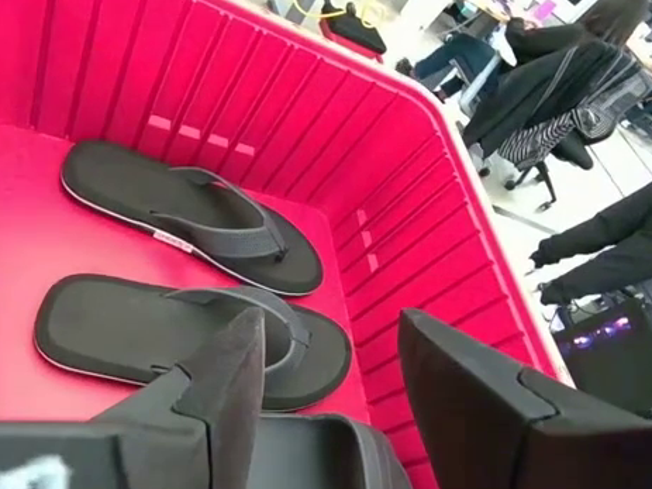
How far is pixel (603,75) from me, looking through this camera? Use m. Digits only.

2.254

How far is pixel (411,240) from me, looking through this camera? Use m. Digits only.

0.478

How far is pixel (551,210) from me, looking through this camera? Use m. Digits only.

3.600

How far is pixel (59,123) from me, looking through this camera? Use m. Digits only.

0.427

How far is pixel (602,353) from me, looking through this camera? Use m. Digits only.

2.208

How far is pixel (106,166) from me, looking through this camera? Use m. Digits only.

0.434

